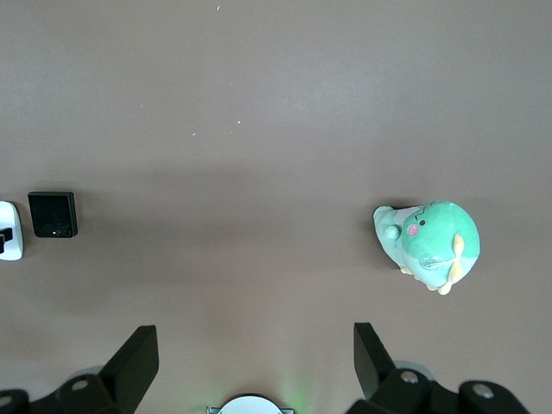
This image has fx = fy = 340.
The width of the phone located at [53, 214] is 76 mm.
